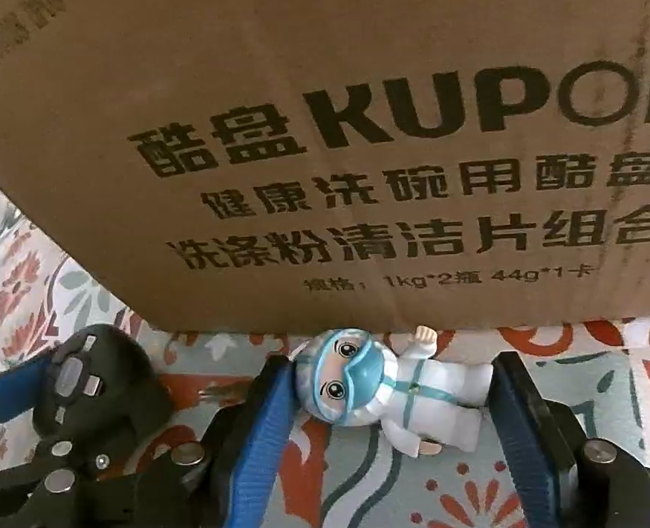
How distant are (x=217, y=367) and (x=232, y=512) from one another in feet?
0.314

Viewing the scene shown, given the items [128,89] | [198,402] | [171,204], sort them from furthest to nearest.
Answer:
1. [198,402]
2. [171,204]
3. [128,89]

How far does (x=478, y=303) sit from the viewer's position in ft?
0.384

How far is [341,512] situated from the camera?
0.387 feet

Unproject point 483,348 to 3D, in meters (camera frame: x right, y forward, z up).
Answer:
(0.047, 0.130, -0.026)

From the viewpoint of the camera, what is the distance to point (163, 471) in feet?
0.244

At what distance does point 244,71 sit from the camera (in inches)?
2.57

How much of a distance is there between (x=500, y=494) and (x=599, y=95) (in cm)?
10.1

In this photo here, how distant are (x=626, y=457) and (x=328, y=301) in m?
0.086

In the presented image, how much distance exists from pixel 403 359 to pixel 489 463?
0.126 feet

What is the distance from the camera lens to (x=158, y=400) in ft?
0.474

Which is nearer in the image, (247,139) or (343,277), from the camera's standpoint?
(247,139)

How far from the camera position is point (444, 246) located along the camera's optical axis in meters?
0.096

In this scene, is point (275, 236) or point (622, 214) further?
point (275, 236)

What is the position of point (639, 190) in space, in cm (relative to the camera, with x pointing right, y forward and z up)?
(5.8, 7.0, 1.4)

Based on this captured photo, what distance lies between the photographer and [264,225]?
0.329ft

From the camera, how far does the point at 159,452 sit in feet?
0.486

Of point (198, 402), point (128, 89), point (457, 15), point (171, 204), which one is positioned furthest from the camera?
point (198, 402)

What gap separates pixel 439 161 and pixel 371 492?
94mm

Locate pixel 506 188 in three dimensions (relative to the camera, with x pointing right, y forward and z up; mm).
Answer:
(33, 77, 14)

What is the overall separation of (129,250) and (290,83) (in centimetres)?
7.9

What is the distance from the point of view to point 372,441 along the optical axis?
0.127m

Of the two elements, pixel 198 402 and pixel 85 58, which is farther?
pixel 198 402
